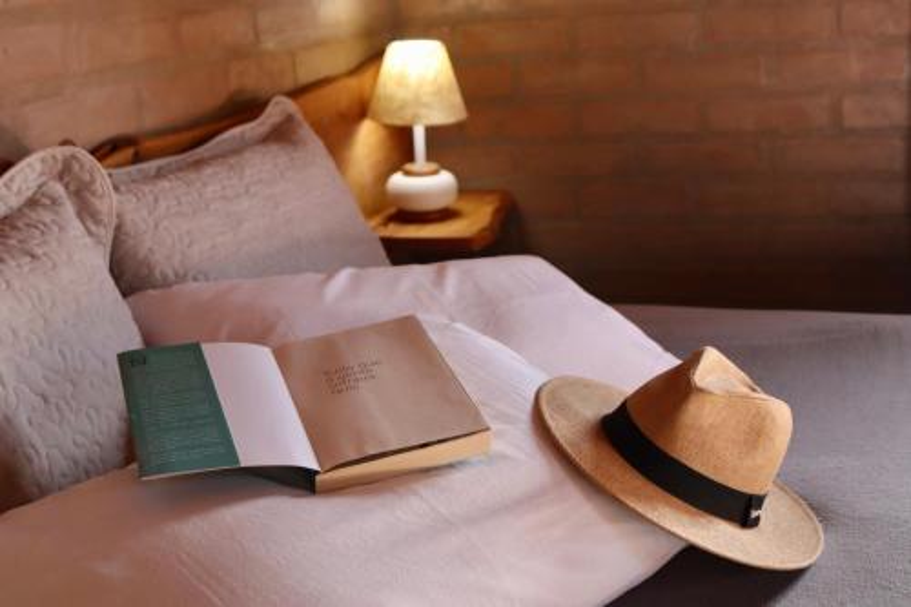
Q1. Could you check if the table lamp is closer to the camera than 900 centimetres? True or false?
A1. True.

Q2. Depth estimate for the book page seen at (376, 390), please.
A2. 198 centimetres.

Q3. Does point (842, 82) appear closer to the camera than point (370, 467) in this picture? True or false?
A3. False.

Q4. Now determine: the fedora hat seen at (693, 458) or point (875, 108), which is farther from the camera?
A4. Point (875, 108).

